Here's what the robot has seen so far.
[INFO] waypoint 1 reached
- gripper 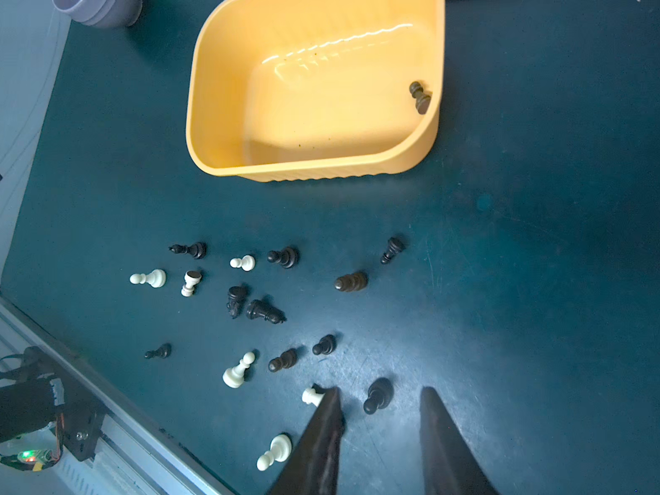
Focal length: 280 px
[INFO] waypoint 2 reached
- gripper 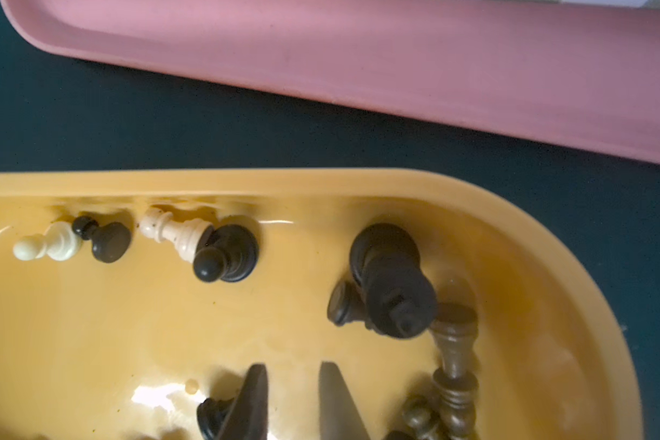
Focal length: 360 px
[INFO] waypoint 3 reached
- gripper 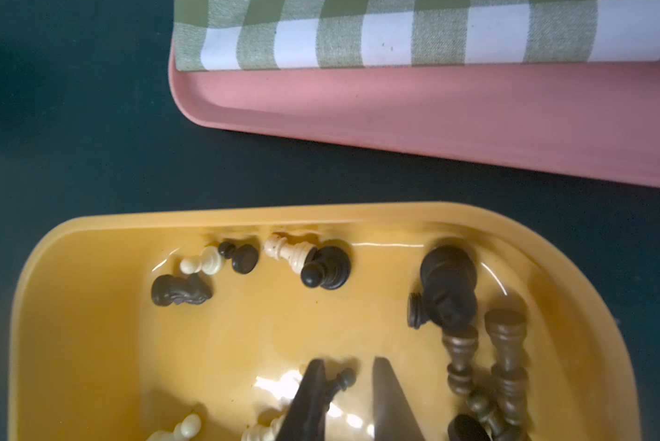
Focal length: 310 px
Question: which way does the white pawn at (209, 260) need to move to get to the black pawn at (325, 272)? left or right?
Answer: right

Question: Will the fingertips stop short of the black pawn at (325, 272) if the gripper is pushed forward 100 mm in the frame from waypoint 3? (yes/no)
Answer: no

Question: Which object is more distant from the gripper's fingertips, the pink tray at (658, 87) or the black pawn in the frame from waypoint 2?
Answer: the pink tray

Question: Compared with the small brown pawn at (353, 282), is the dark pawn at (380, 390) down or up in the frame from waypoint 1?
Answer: down

